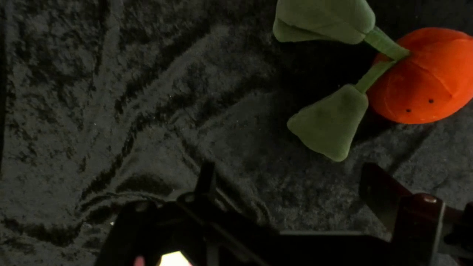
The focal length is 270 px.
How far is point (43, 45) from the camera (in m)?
0.28
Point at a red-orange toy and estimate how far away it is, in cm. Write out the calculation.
Pixel: (425, 78)
Opposite edges: (419, 29), (419, 123)
Size in the image = 123 - 29 = 94 px
True size: about 7.6 cm
Distance from the camera = focal length * true size / size in the image = 270 * 7.6 / 94 = 21.8 cm
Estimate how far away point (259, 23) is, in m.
0.26
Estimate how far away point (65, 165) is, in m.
0.31
